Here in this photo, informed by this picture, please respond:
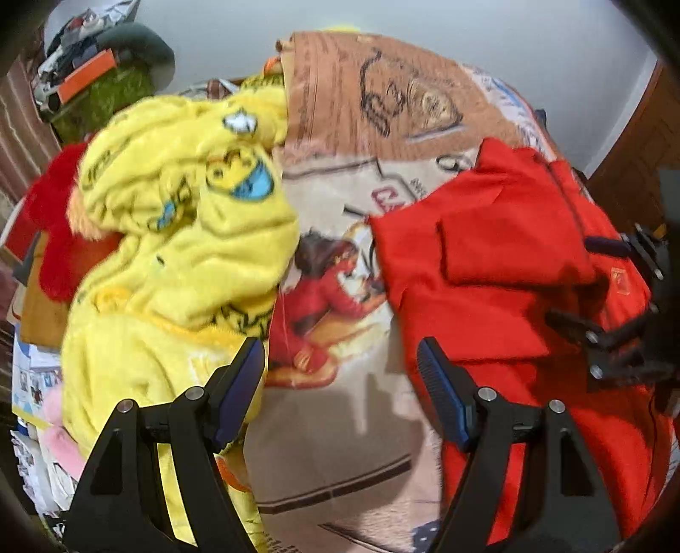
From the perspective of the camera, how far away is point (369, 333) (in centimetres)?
22.4

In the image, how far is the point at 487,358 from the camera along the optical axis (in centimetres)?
16.3

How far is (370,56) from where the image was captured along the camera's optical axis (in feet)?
1.070

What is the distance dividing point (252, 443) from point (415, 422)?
4.79 inches

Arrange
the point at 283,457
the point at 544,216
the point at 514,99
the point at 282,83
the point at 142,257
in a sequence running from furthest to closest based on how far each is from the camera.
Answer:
the point at 514,99 → the point at 282,83 → the point at 544,216 → the point at 142,257 → the point at 283,457

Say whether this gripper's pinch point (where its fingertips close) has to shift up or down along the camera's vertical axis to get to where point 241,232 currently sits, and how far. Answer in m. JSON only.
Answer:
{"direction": "up", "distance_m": 0.068}

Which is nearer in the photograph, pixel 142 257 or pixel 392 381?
pixel 392 381

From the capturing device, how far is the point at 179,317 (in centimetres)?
15.5

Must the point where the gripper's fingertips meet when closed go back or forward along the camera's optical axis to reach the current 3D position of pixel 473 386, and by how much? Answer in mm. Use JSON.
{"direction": "back", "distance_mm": 56}

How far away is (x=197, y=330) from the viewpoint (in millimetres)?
163

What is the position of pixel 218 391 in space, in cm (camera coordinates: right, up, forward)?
(-4.1, -3.9, 7.4)

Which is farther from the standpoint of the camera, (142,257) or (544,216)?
(544,216)

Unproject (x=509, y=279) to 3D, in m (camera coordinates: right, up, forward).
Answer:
(0.149, -0.005, 0.197)

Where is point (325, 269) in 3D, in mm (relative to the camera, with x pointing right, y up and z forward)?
(-17, 5, 267)

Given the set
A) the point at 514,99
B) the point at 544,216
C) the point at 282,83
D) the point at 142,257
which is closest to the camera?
the point at 142,257

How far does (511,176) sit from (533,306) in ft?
0.645

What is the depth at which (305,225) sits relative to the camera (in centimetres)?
29.1

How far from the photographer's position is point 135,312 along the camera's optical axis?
155 mm

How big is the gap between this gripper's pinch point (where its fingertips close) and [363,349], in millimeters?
94

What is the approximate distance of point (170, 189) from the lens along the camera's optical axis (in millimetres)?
205

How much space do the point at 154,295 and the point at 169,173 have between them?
12.5cm

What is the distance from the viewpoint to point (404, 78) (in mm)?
348

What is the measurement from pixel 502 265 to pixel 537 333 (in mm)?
70

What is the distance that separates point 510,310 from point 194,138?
1.118ft

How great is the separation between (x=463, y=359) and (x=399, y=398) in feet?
0.180

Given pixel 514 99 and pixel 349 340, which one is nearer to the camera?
pixel 349 340

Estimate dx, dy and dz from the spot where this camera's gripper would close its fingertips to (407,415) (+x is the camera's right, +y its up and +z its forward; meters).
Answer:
(0.047, -0.067, 0.034)
